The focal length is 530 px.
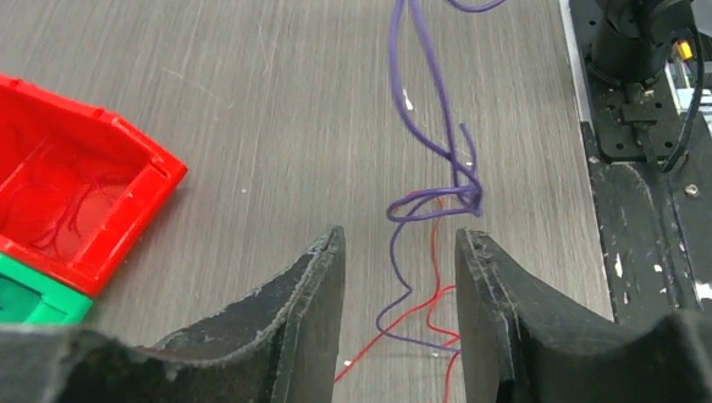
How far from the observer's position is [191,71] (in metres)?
0.540

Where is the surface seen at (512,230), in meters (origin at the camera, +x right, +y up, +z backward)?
(0.124, -0.023, -0.406)

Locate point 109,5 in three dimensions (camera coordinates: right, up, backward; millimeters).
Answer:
(-272, 219, -607)

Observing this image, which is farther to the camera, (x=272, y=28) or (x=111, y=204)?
(x=272, y=28)

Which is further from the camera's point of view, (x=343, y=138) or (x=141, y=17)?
(x=141, y=17)

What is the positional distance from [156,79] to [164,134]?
7.1 cm

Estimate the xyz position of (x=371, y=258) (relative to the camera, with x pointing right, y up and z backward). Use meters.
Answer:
(0.014, -0.044, -0.417)

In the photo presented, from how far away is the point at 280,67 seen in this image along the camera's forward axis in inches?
20.60

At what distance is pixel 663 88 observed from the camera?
42.7cm

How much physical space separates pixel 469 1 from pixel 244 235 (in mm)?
321

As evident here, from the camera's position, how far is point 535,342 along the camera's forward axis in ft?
0.220

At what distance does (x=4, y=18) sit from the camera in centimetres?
62.4

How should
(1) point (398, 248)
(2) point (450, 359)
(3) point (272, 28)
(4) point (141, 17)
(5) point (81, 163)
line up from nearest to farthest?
1. (2) point (450, 359)
2. (1) point (398, 248)
3. (5) point (81, 163)
4. (3) point (272, 28)
5. (4) point (141, 17)

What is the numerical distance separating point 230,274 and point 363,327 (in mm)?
116

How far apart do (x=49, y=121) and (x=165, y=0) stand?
0.653ft

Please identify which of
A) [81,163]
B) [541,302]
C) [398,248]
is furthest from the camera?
[81,163]

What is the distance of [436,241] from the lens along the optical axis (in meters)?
0.414

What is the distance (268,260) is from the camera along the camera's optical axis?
0.432 meters

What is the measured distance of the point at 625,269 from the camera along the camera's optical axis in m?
0.376

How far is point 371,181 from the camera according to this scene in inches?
17.64

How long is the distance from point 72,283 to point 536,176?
35.9cm

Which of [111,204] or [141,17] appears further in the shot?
[141,17]

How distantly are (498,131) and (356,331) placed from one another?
0.678 ft
